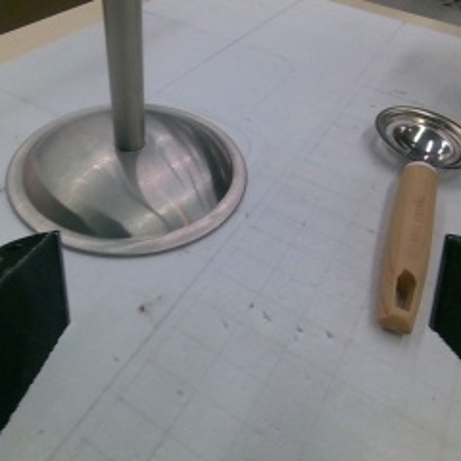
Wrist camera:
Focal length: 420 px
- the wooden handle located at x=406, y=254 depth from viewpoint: 8.7 in.
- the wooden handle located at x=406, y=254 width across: 0.9 in.
